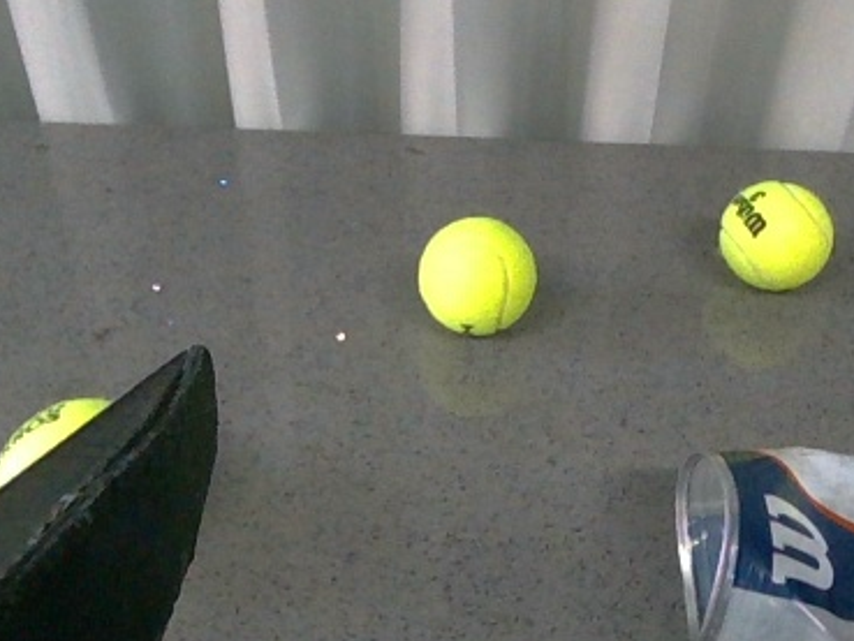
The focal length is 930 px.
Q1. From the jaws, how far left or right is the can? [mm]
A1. right: 113 millimeters

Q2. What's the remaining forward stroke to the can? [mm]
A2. 138 millimeters

